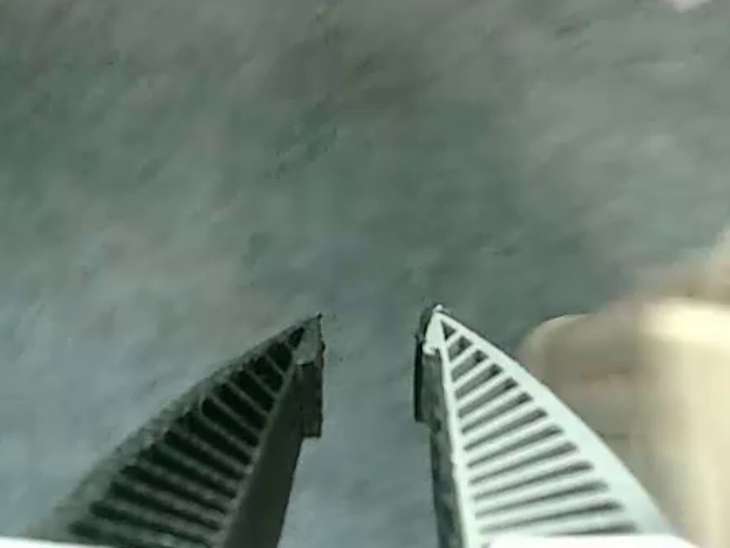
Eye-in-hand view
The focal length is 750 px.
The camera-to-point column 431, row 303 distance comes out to 10.8 in.
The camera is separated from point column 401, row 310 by 10.8 in.
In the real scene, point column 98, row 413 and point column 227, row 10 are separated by 6.3 in, point to point.
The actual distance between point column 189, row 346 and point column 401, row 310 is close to 3.1 in.
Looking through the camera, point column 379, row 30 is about 11.5 in away.
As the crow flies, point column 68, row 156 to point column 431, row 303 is 5.8 in.
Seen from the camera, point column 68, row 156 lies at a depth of 11.1 in.
